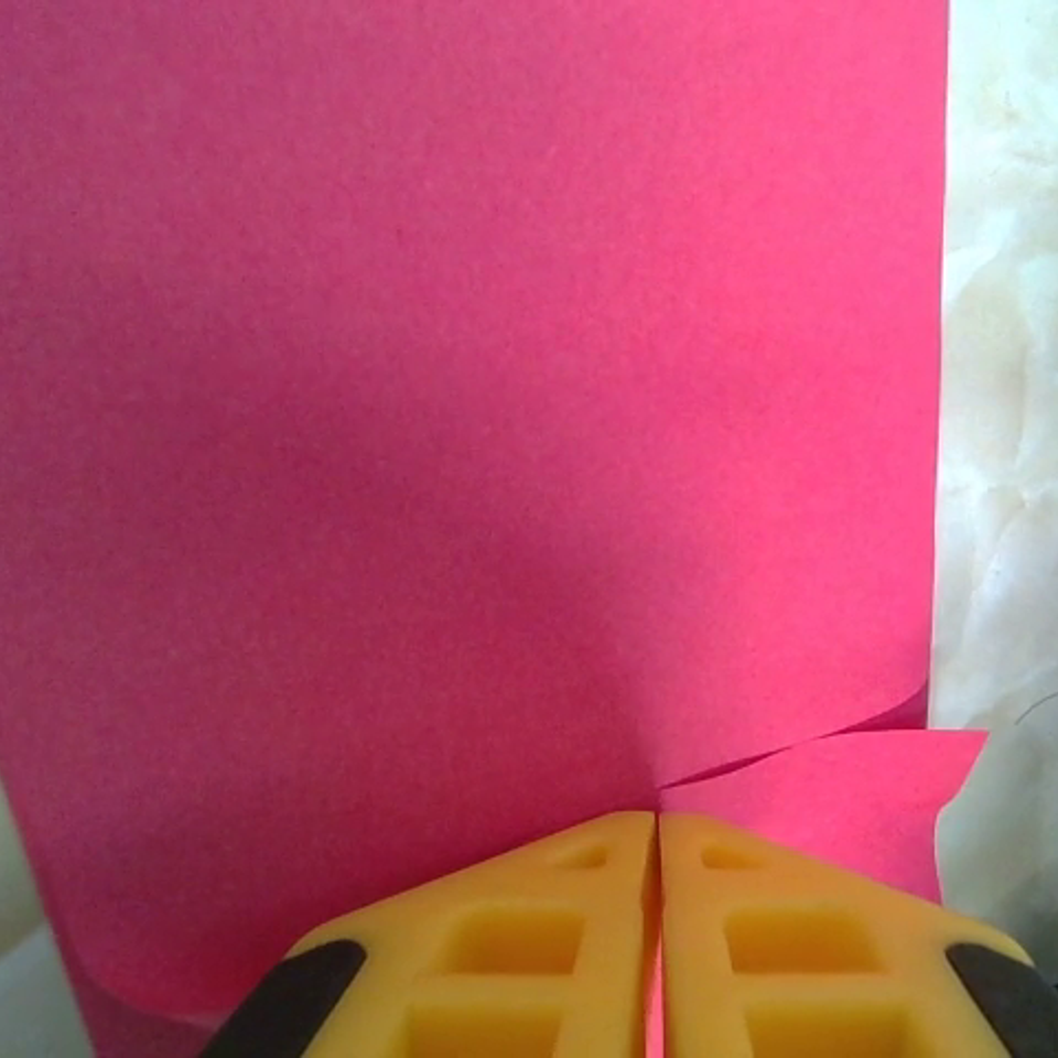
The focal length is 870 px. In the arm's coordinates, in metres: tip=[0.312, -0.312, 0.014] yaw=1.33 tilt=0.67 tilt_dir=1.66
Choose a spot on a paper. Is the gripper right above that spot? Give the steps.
Paper: at (463, 397)
Where the gripper would land: (653, 852)
Gap right in the image ≈ -0.019 m
Gap up in the image ≈ 0.050 m
Image right, in the arm's axes = (cos(yaw), sin(yaw)) = (cos(1.33), sin(1.33)) = (0.238, 0.971)
Image up, in the arm's axes = (-sin(yaw), cos(yaw)) = (-0.971, 0.238)
Move = gap right × image right + gap up × image up = -0.019 × (0.238, 0.971) + 0.050 × (-0.971, 0.238) = (-0.053, -0.007) m
Target = tip + move = (0.312, -0.312) + (-0.053, -0.007) = (0.259, -0.319) m
Length of the move = √((-0.053)² + (-0.007)²) = 0.053 m
Lined up (within 0.02 m)? 0.053 ≥ 0.02, so no
